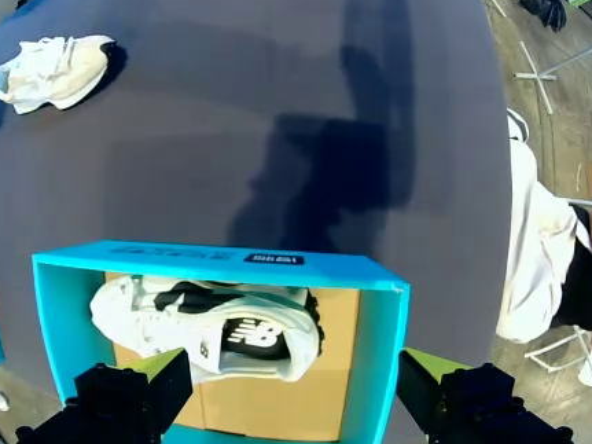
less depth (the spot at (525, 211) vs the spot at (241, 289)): the spot at (241, 289)
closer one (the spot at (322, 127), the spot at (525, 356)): the spot at (322, 127)
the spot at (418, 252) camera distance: 35.2 centimeters
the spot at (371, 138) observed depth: 35.0 centimeters
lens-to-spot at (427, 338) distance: 35.5 centimeters
